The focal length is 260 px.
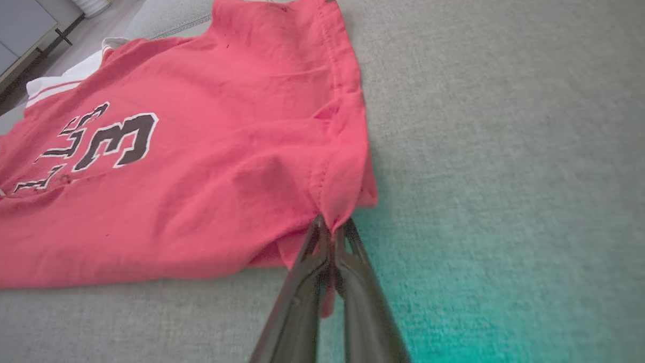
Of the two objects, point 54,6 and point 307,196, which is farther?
point 54,6

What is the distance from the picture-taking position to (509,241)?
0.311ft

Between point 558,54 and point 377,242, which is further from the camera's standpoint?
point 558,54

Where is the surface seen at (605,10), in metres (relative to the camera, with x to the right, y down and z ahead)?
(0.168, -0.102, 0.146)

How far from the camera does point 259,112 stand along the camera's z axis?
0.163 m

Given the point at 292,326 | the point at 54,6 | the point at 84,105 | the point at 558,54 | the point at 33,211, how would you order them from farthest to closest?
the point at 54,6
the point at 84,105
the point at 33,211
the point at 558,54
the point at 292,326

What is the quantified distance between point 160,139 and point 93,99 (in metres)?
0.137

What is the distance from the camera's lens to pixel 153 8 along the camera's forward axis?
54.0 centimetres

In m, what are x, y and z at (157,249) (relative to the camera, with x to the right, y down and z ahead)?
(-0.078, 0.032, 0.123)

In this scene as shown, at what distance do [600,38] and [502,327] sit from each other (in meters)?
0.165

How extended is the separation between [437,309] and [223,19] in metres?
0.248

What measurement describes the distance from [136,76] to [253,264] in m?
0.226

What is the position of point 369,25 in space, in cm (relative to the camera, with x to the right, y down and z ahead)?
(3.4, -11.2, 19.5)

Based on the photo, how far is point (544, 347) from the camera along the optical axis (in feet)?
0.250

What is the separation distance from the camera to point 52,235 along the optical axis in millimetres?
154

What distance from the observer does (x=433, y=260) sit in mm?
99

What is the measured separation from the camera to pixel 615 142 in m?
0.103

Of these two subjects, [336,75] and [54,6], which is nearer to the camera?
[336,75]

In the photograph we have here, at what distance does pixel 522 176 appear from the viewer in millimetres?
106

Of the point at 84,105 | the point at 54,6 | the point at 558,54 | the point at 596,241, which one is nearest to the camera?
the point at 596,241

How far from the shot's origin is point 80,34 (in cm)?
237.3

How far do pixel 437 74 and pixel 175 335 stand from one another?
0.188 metres

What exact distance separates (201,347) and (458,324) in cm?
10.5
